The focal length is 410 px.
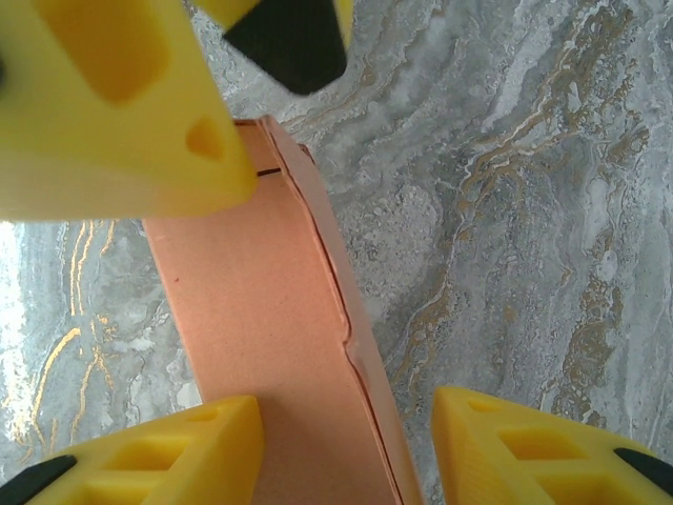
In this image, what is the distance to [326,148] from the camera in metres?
0.20

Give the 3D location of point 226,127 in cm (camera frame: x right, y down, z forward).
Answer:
(-1.5, -1.7, 5.6)

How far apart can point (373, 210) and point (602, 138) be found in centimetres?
13.7

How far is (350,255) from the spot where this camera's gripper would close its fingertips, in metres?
0.11

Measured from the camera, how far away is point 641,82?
0.751 ft

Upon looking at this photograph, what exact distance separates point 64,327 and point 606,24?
314 millimetres

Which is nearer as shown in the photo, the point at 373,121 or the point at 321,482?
the point at 321,482

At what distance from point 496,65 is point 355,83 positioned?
0.08 metres

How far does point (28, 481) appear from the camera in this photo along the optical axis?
5.9cm

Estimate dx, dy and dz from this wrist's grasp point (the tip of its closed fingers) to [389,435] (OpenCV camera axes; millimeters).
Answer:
(11, 8, 5)

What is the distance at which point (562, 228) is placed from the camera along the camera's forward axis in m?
0.22

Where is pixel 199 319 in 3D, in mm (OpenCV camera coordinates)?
(-31, 15, 91)

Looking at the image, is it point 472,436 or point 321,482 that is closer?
point 472,436

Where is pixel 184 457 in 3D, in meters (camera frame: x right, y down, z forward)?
(-0.024, 0.032, 0.064)

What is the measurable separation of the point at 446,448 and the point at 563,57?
0.22 meters

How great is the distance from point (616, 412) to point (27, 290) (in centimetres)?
30.1

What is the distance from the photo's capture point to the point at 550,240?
21.8cm

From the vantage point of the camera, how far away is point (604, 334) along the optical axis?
224 millimetres

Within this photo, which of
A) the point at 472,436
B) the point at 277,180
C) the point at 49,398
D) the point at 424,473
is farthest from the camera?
the point at 424,473

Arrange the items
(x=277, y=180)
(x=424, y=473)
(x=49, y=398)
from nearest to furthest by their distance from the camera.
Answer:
(x=277, y=180)
(x=49, y=398)
(x=424, y=473)

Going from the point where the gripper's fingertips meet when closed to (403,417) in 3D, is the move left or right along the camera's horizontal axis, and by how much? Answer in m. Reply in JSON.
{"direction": "right", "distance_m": 0.031}

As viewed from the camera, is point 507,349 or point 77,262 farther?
point 507,349

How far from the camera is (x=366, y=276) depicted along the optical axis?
0.20m

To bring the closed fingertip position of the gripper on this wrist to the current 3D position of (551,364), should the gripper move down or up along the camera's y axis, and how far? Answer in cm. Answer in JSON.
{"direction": "down", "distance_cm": 2.4}

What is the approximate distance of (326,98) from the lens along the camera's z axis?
19.7 cm

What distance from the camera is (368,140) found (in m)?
0.20

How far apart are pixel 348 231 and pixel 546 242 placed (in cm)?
10.8
